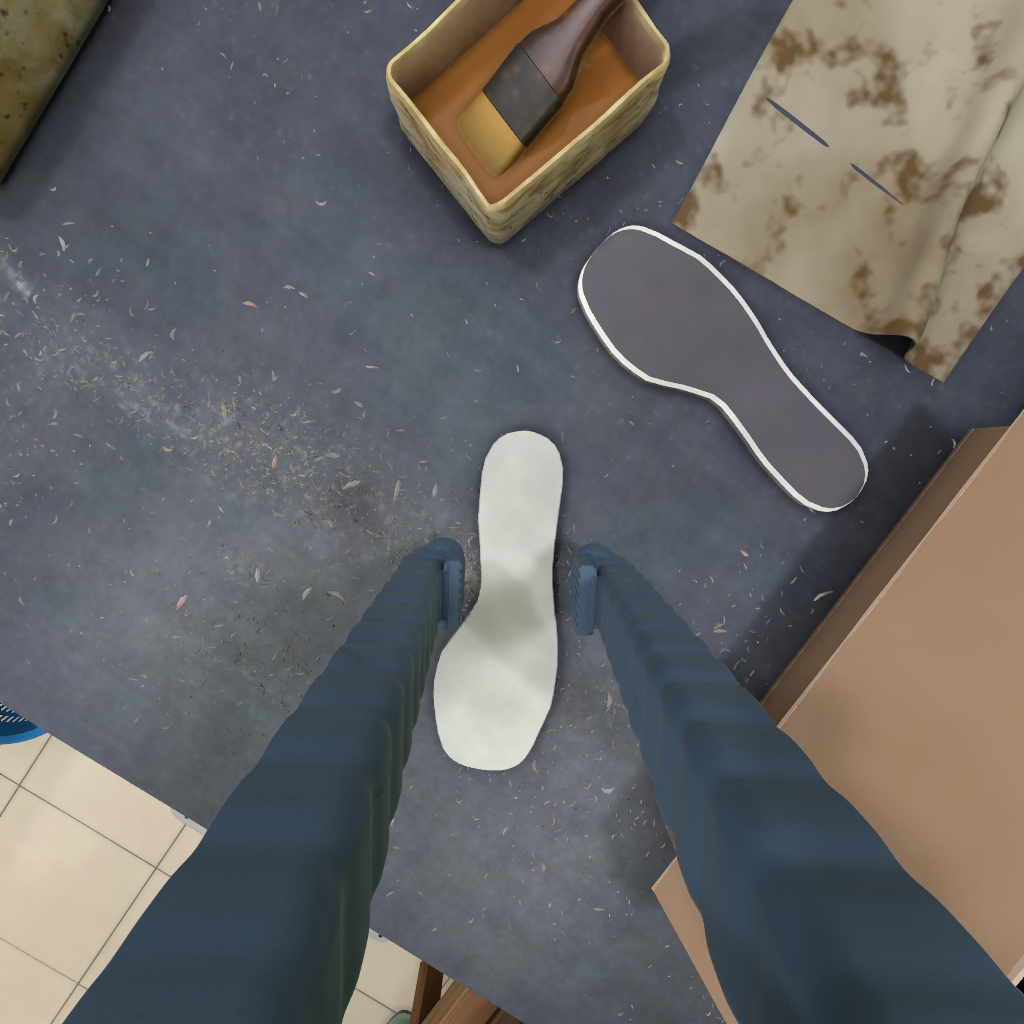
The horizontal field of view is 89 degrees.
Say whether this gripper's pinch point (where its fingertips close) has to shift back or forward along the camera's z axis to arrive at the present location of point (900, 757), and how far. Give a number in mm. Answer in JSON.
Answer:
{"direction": "back", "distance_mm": 63}

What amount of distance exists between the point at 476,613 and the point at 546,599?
5.0cm

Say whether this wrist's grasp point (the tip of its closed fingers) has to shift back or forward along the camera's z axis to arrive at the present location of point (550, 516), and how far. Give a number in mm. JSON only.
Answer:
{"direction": "forward", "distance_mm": 54}

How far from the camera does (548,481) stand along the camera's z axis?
1.155 feet

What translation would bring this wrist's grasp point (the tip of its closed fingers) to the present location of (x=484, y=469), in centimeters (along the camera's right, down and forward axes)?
(-2.2, -7.1, 5.1)

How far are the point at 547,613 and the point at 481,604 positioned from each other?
4.7 cm

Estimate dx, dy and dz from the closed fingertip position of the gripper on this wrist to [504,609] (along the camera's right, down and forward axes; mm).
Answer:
(-9, 27, 61)

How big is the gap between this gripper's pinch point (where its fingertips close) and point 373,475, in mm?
135

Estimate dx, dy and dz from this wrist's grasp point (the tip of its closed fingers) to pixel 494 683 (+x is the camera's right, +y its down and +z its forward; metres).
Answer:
(-0.016, 0.081, 0.066)

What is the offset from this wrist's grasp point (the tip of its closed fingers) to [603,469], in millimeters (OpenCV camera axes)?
(61, -71, 60)

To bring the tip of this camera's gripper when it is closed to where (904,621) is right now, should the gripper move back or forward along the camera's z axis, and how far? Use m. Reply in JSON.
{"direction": "back", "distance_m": 0.035}

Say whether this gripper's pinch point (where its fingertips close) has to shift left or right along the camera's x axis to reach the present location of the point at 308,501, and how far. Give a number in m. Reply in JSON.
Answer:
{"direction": "left", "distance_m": 0.146}

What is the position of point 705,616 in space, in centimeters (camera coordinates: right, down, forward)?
(14.0, 7.6, 37.1)

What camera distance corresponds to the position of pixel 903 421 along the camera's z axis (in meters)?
0.36

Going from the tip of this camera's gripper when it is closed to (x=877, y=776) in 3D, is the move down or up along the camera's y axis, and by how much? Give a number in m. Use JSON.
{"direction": "down", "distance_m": 0.082}

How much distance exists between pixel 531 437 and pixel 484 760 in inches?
9.22

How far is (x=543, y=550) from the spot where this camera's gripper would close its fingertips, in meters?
0.06

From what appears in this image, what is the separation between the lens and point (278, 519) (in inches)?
14.22

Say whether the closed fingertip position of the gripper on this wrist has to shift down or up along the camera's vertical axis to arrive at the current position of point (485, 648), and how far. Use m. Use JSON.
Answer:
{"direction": "down", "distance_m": 0.055}

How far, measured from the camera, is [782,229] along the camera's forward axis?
13.54 inches
